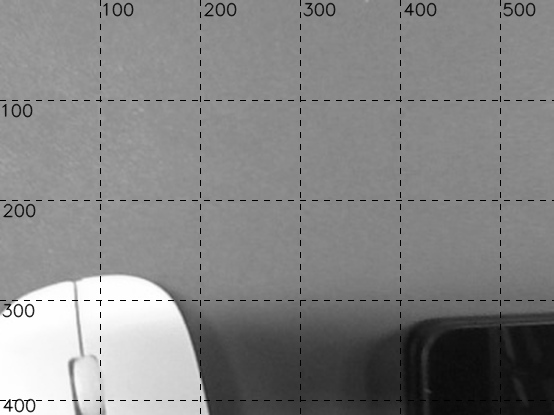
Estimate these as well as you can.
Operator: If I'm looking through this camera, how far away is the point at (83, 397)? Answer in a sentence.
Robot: The image puts the point at (83, 397) at a depth of 5.9 inches.
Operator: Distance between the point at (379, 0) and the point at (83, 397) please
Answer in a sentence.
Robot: In the real scene, the point at (379, 0) and the point at (83, 397) are separated by 5.3 inches, point to point.
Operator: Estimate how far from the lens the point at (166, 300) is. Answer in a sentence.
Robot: Along the camera's viewing axis, the point at (166, 300) is 6.3 inches out.
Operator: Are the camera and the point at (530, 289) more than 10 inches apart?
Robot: nope
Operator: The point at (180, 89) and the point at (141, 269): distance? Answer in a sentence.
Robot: The direct distance between the point at (180, 89) and the point at (141, 269) works out to 2.0 inches.
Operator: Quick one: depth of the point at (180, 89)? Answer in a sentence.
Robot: The camera sees the point at (180, 89) at a depth of 6.9 inches.
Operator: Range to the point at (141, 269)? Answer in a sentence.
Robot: The point at (141, 269) lies at roughly 6.7 inches from the camera.
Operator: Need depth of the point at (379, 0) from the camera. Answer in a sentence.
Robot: From the viewpoint of this photo, the point at (379, 0) is 7.3 inches away.
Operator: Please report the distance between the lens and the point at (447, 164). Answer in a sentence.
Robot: The estimated depth of the point at (447, 164) from the camera is 7.3 inches.
